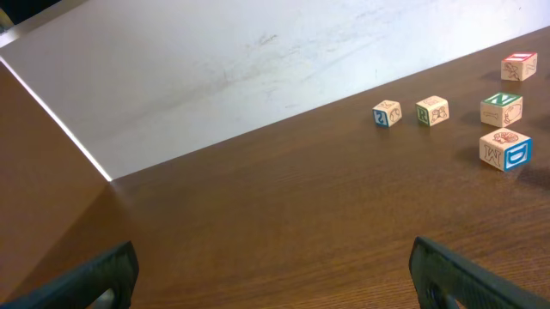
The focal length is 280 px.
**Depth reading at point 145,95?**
Looks like 59.9 cm.

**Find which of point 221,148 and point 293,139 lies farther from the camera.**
Point 221,148 is deeper.

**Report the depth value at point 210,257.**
It's 35.2 cm away.

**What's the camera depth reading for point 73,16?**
52.4 cm from the camera.

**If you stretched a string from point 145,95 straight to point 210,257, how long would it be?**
roughly 40.8 cm

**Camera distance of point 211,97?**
It's roughly 59.7 cm from the lens.

